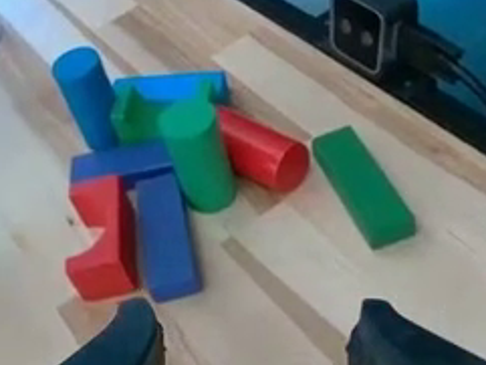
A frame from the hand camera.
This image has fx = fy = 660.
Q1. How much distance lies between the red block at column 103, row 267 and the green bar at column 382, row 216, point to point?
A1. 5.5 inches

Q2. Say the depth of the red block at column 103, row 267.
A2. 12.8 inches

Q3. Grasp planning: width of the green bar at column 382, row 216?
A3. 1.0 inches

